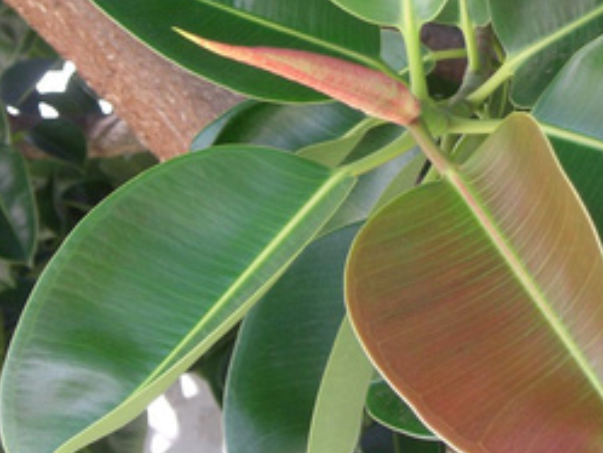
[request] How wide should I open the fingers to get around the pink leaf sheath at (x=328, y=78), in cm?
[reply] It measures about 2 centimeters.
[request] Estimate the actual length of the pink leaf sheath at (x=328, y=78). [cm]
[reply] 12 centimeters end to end.
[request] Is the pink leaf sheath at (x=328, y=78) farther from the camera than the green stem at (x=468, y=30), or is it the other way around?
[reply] The more distant is the green stem.
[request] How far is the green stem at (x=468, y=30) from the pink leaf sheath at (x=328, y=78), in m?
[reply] Roughly 0.18 meters in a straight line.
